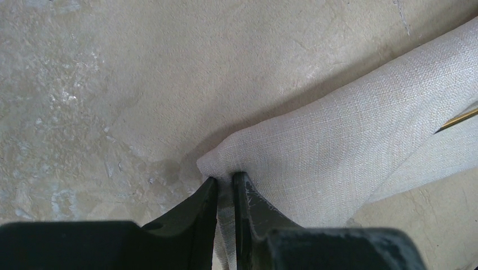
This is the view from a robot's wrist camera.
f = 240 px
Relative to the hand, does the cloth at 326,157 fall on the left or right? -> right
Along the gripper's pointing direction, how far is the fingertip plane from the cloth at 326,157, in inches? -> 0.3
